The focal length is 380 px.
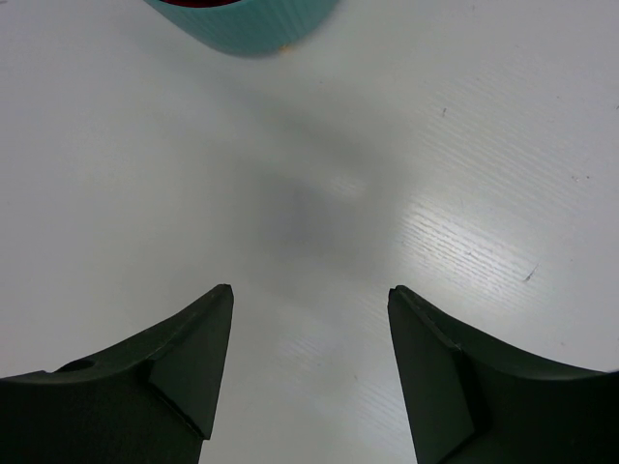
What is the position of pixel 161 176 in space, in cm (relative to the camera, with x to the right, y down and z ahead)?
(-12.4, -4.8, 30.2)

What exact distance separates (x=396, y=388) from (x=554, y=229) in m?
0.166

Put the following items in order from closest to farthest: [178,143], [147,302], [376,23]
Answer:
[376,23], [178,143], [147,302]

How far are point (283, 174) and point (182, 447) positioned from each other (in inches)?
8.66

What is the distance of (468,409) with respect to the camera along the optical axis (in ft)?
0.244

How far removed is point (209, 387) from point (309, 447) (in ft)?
0.793

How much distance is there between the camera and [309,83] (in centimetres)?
27.6

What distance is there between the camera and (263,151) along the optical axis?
0.944 ft

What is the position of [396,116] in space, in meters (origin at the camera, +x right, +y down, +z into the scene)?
(0.057, -0.086, 0.272)

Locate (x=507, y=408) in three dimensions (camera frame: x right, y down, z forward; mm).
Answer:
(30, 27, 60)

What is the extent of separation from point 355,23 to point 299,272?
18.5 centimetres

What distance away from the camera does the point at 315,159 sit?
28.3cm

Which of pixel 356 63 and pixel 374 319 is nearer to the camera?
pixel 356 63

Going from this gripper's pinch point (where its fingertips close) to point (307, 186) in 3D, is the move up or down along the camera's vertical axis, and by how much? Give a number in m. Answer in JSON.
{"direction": "up", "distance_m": 0.060}

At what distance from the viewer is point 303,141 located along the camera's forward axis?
28.3 centimetres

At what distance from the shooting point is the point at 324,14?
25.1 cm

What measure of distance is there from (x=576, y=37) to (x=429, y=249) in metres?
0.171

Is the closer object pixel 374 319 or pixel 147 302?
pixel 374 319

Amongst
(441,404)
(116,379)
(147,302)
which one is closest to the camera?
(116,379)

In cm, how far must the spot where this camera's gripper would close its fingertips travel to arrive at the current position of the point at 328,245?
14.3

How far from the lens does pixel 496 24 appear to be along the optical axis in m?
0.255

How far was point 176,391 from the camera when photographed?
8.7 centimetres

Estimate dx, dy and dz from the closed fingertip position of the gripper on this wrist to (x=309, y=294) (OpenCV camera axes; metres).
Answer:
(-0.003, 0.023, 0.149)

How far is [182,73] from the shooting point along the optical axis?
0.946 ft

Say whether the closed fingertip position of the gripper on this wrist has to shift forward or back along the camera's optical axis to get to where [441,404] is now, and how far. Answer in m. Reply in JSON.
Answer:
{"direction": "back", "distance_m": 0.059}

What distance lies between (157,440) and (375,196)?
0.753 feet
